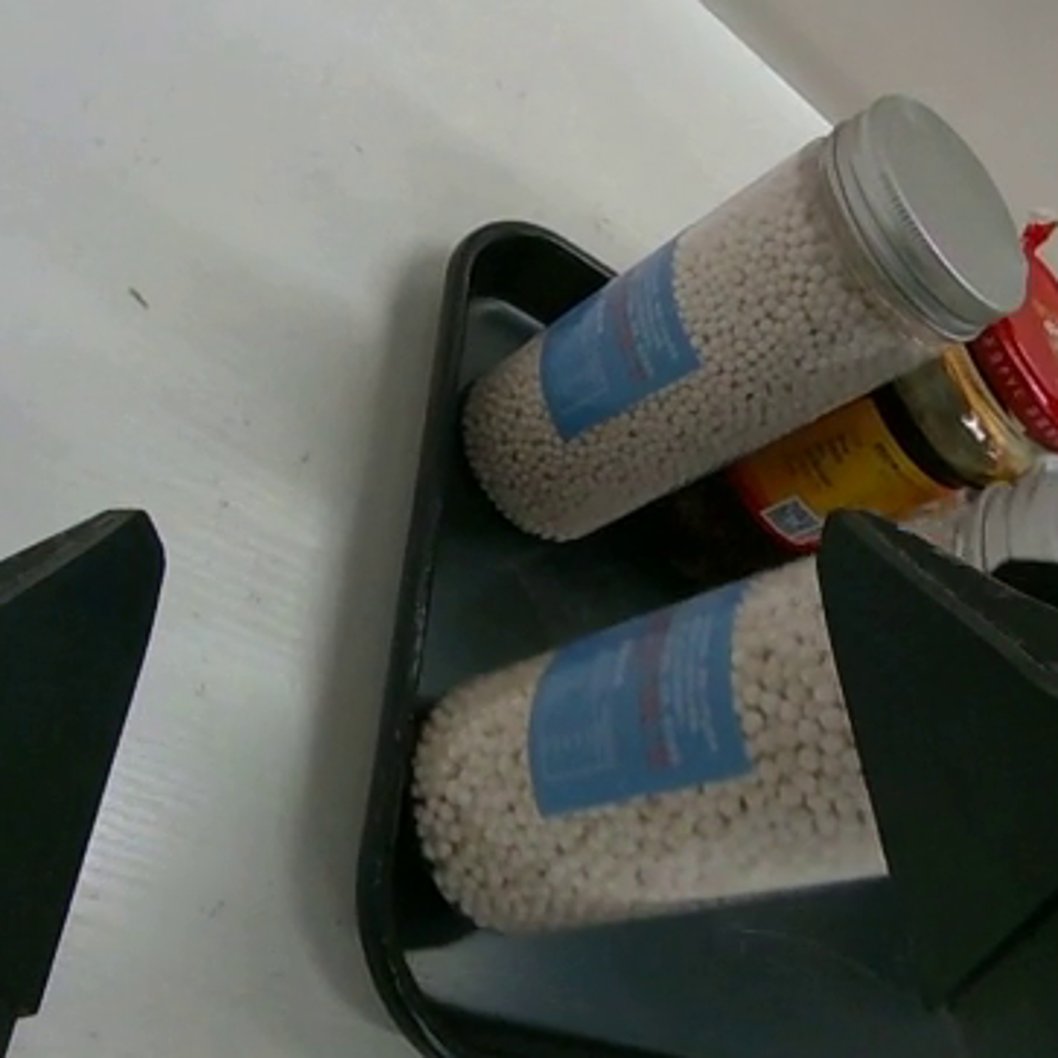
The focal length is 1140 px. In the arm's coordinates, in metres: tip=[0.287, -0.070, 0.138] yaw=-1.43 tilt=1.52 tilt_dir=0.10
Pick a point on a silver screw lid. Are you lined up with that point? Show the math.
Silver screw lid: pixel (913, 190)
Going straight down, the gripper lands at: (82, 772)
Offset right in the picture ≈ 0.091 m
Offset up in the picture ≈ 0.104 m
Picture right, in the arm's axes = (cos(yaw), sin(yaw)) = (cos(-1.43), sin(-1.43)) = (0.140, -0.990)
Picture up, in the arm's axes = (-sin(yaw), cos(yaw)) = (0.990, 0.140)
Move = offset right × picture right + offset up × picture up = 0.091 × (0.140, -0.990) + 0.104 × (0.990, 0.140) = (0.116, -0.076) m
Target = tip + move = (0.287, -0.070) + (0.116, -0.076) = (0.403, -0.146) m
Distance to move = √(0.116² + (-0.076)²) = 0.139 m
Lined up (within 0.02 m)? 0.139 ≥ 0.02, so no
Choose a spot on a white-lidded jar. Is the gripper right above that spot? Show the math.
White-lidded jar: pixel (870, 255)
Going straight down, the gripper lands at: (82, 772)
Offset right in the picture ≈ 0.090 m
Offset up in the picture ≈ 0.094 m
Picture right, in the arm's axes = (cos(yaw), sin(yaw)) = (cos(-1.43), sin(-1.43)) = (0.140, -0.990)
Picture up, in the arm's axes = (-sin(yaw), cos(yaw)) = (0.990, 0.140)
Move = offset right × picture right + offset up × picture up = 0.090 × (0.140, -0.990) + 0.094 × (0.990, 0.140) = (0.106, -0.076) m
Target = tip + move = (0.287, -0.070) + (0.106, -0.076) = (0.393, -0.146) m
Distance to move = √(0.106² + (-0.076)²) = 0.130 m
Lined up (within 0.02 m)? 0.130 ≥ 0.02, so no
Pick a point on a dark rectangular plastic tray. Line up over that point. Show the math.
Dark rectangular plastic tray: pixel (765, 992)
Going straight down, the gripper lands at: (82, 772)
Offset right in the picture ≈ 0.205 m
Offset up in the picture ≈ -0.021 m
Picture right, in the arm's axes = (cos(yaw), sin(yaw)) = (cos(-1.43), sin(-1.43)) = (0.140, -0.990)
Picture up, in the arm's axes = (-sin(yaw), cos(yaw)) = (0.990, 0.140)
Move = offset right × picture right + offset up × picture up = 0.205 × (0.140, -0.990) + (-0.021) × (0.990, 0.140) = (0.008, -0.206) m
Target = tip + move = (0.287, -0.070) + (0.008, -0.206) = (0.295, -0.276) m
Distance to move = √(0.008² + (-0.206)²) = 0.206 m
Lined up before moving (within 0.02 m)? 0.206 ≥ 0.02, so no
